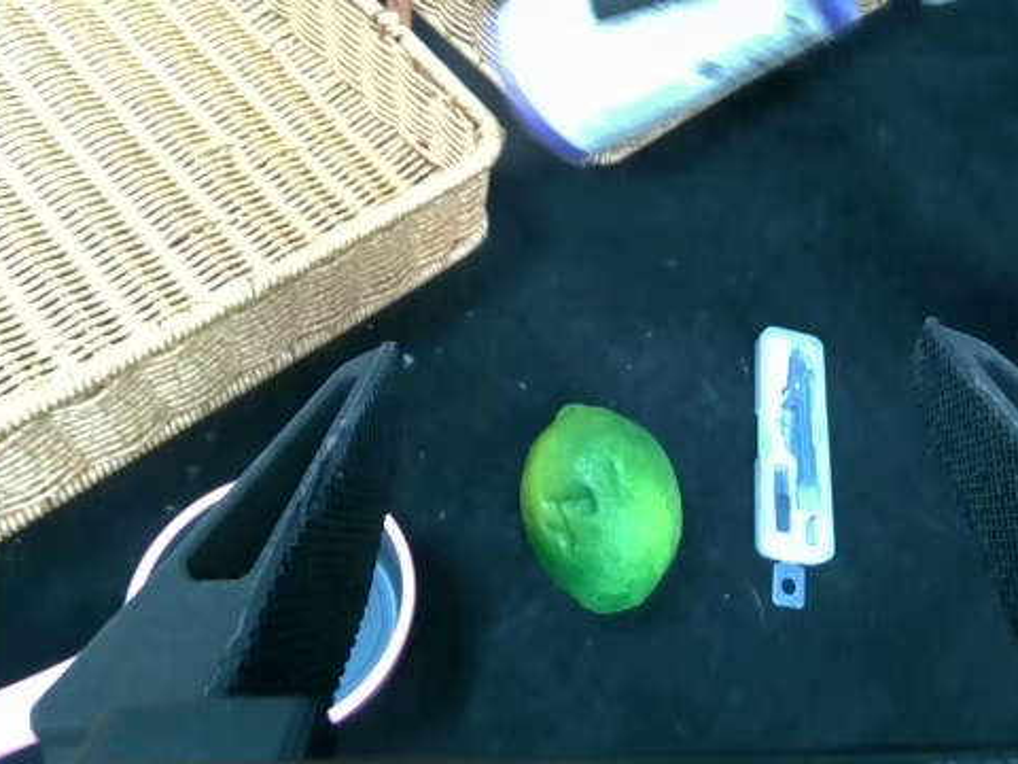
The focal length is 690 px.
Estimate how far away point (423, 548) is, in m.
0.293
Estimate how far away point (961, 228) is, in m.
0.473
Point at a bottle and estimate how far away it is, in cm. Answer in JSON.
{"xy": [605, 77], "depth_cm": 23.8}
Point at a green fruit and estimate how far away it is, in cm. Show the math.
Pixel: (601, 484)
Edge pixels: (529, 461), (674, 558)
Span in the image = √((674 - 529)² + (558 - 461)²) = 174 px
True span ≈ 6.8 cm
Depth = focal length × true span / span in the image = 690 × 6.8 / 174 = 27.0 cm
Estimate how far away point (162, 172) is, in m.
0.336
